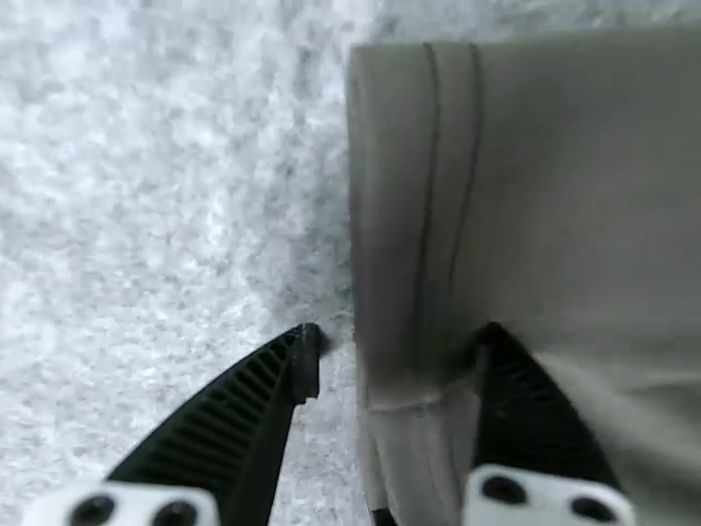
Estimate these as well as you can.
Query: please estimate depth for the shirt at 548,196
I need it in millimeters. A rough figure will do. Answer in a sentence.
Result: The camera is 98 millimetres from the shirt at 548,196.
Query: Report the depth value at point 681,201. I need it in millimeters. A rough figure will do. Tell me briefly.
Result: About 100 millimetres.
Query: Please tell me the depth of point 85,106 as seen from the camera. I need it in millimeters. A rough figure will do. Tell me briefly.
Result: Approximately 89 millimetres.
